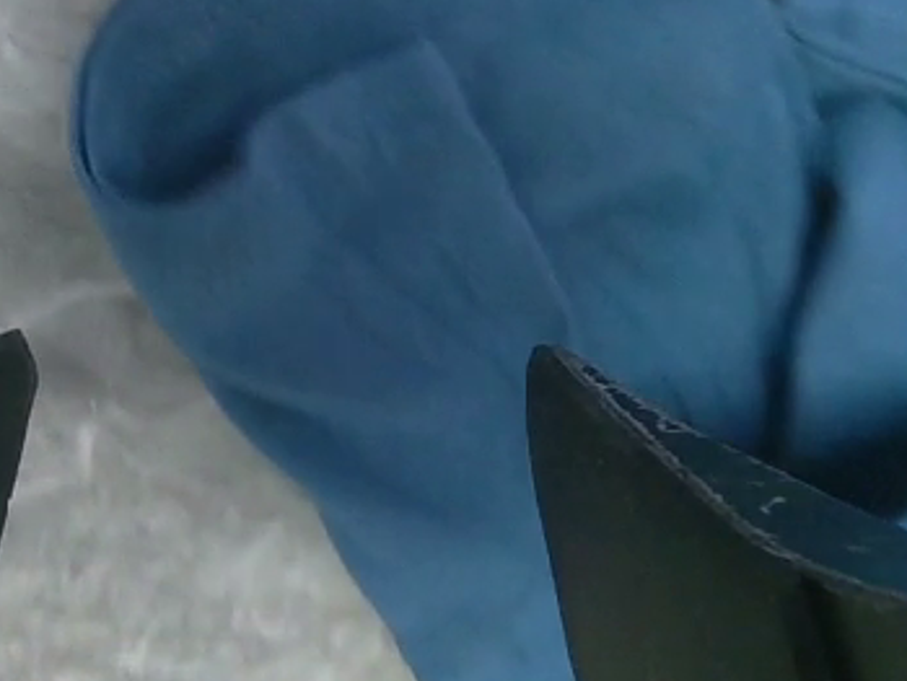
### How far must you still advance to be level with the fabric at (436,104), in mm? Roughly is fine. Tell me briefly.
41 mm along the approach axis.

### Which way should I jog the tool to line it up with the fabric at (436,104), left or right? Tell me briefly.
From what I can see, right.

